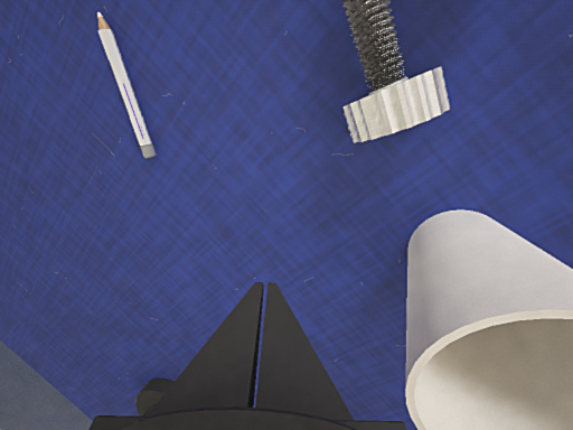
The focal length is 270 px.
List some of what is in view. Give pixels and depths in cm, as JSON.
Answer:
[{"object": "cup", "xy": [496, 361], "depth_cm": 14.1}, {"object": "pencil", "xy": [125, 87], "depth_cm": 19.7}, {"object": "bolt", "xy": [383, 72], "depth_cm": 13.1}]

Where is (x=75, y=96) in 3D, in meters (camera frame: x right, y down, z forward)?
(-0.169, -0.095, 0.220)

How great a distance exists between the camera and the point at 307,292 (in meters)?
0.231

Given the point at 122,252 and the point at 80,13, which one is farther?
the point at 122,252

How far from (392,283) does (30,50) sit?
33.3cm

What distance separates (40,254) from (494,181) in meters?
0.436

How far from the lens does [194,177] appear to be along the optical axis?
0.218 meters

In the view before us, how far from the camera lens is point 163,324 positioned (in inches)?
11.81

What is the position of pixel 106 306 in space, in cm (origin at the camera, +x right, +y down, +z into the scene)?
(-20.7, 10.5, 31.7)

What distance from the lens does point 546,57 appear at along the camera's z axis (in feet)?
0.446

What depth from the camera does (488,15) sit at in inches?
5.35

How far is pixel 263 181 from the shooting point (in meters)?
0.203

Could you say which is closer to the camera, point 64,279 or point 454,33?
point 454,33

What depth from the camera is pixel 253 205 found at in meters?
0.213

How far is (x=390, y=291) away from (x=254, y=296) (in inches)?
5.18

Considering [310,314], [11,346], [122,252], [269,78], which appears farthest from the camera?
[11,346]

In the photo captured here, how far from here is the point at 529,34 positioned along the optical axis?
134 mm

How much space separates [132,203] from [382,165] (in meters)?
0.212
